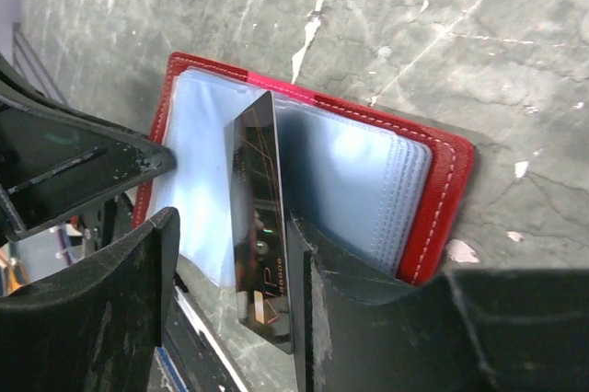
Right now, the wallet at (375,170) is 6 centimetres from the gripper tips.
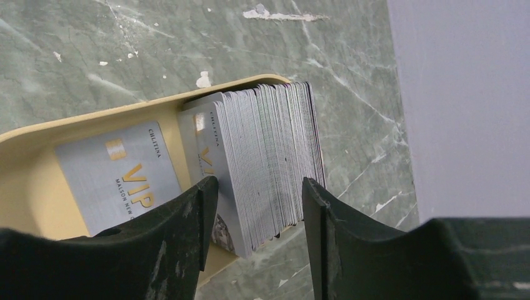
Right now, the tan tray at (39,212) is 11 centimetres from the gripper tips.
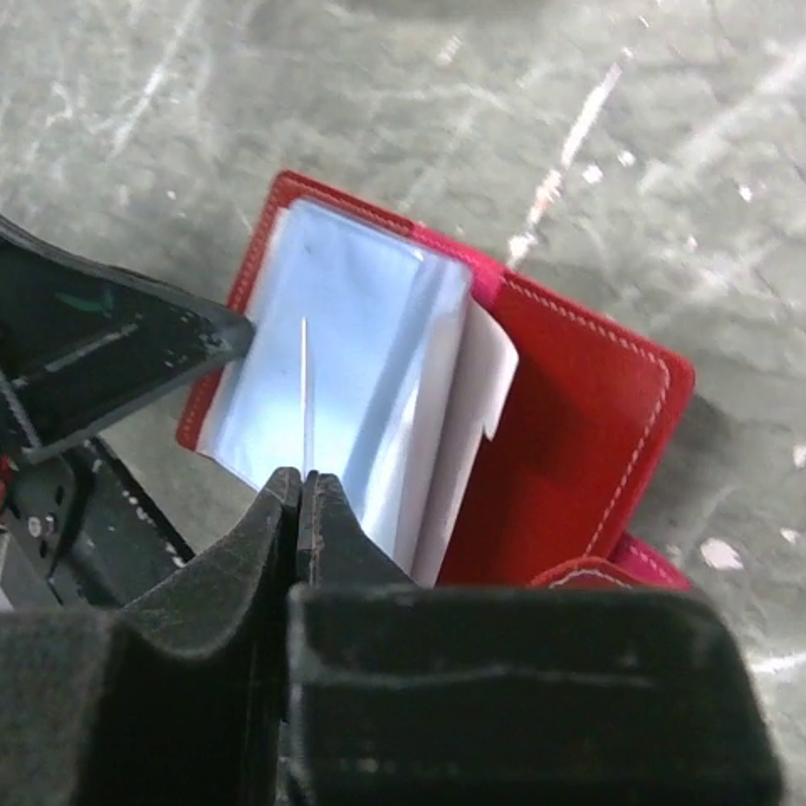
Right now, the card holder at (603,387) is 8 centimetres from the gripper tips.
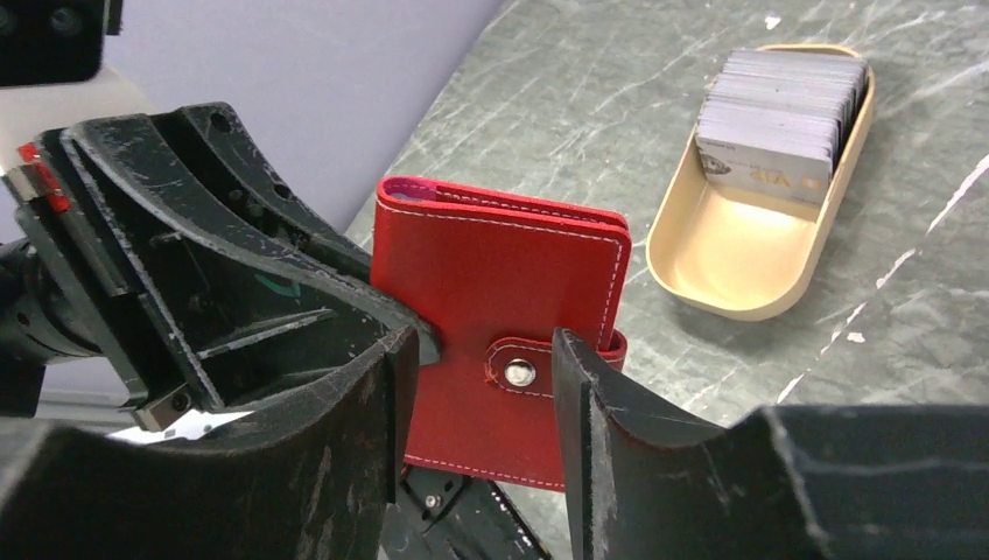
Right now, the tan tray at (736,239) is 28 centimetres from the gripper tips.
